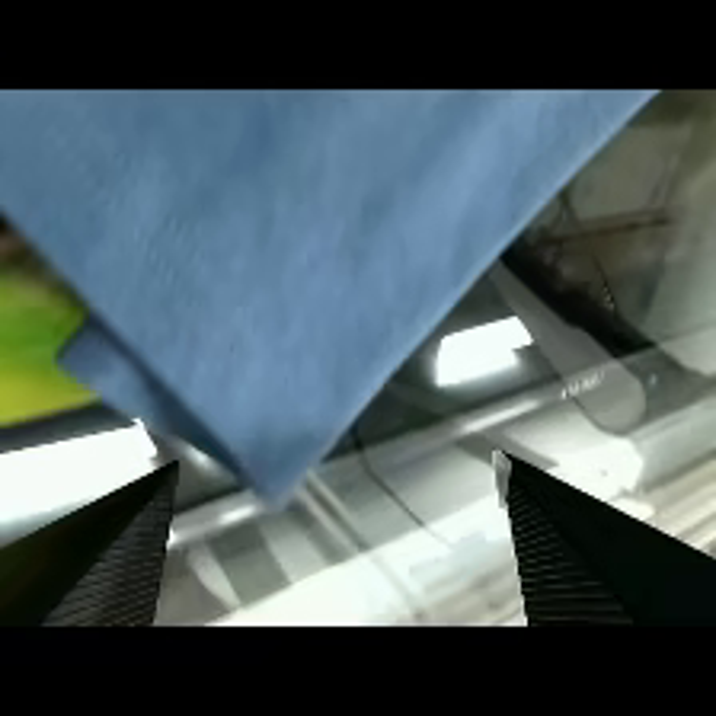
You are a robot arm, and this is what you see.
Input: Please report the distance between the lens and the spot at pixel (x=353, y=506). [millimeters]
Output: 277 mm.
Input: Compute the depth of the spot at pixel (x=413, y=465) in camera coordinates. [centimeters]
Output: 28.7 cm.
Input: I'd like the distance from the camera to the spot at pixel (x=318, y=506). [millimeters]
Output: 265 mm.
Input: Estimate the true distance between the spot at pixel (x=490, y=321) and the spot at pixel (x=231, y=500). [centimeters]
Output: 10.8 cm.
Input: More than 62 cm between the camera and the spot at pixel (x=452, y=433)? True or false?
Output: False.
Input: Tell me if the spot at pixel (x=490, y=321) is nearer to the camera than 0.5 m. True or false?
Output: True.
